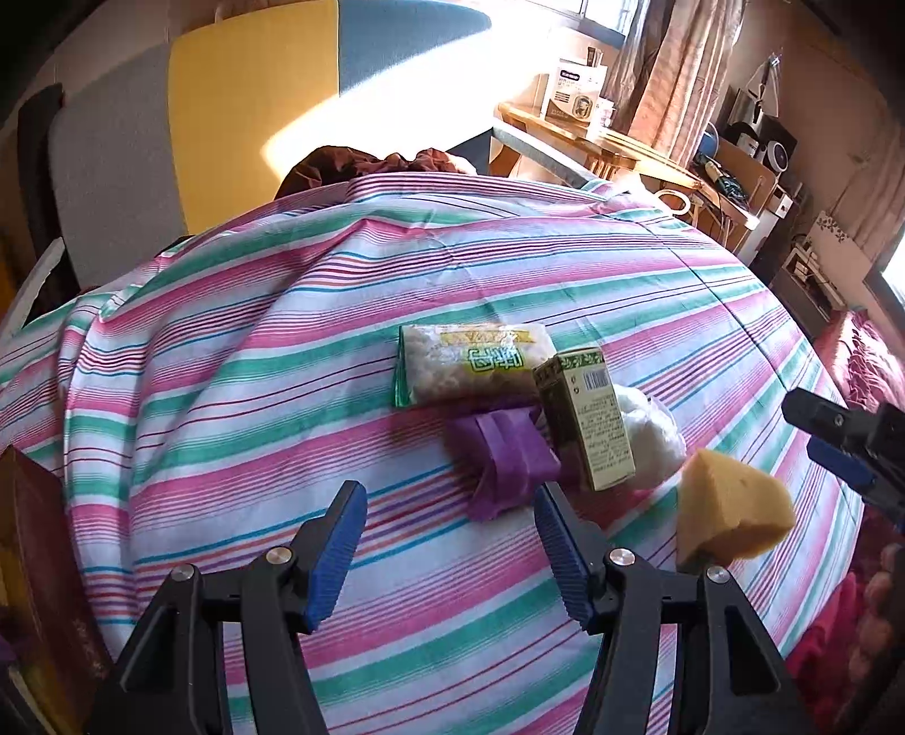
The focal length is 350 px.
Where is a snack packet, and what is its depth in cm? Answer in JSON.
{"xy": [444, 360], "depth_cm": 19.2}
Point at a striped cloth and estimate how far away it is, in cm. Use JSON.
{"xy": [202, 401], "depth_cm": 16.4}
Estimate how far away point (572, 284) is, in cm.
28.9
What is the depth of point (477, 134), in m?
0.69
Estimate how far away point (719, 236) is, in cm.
127.7
